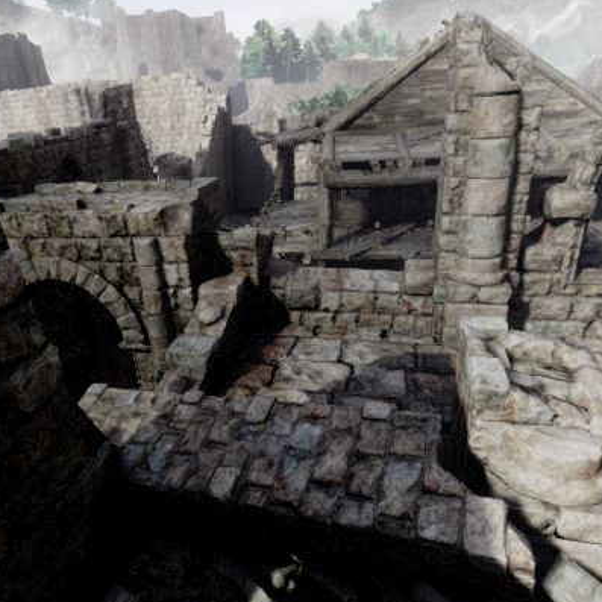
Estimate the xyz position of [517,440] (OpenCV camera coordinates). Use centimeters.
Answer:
(184, 120, 437)

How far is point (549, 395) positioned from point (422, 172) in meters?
11.0

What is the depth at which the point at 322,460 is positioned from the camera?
15.4 feet

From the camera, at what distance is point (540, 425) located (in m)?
4.48

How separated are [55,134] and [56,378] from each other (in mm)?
12855

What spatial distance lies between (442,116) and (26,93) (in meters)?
29.6

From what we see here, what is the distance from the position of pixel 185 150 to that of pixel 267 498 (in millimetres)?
31627

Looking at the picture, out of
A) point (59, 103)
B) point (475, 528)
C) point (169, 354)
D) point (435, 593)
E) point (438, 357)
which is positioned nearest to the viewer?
point (475, 528)

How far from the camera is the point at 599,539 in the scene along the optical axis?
4.24 m

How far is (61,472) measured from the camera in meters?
4.28

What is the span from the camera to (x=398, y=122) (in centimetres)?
1642

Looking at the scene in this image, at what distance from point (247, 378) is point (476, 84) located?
596cm

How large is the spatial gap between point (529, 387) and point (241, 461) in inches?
112

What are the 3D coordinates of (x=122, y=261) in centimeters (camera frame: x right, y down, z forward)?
(-352, -77, 921)

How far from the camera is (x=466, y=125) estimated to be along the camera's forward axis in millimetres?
8172

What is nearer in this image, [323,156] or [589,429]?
[589,429]

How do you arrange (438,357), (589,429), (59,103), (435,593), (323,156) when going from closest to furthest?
(435,593) < (589,429) < (438,357) < (323,156) < (59,103)

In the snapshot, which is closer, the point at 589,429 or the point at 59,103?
the point at 589,429

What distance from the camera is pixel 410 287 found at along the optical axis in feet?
31.5

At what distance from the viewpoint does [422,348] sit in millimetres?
9317

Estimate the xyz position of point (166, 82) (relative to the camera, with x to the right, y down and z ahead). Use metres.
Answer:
(-8.87, -14.22, 31.13)

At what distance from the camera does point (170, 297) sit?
9.35m

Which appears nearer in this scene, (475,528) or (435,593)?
(475,528)
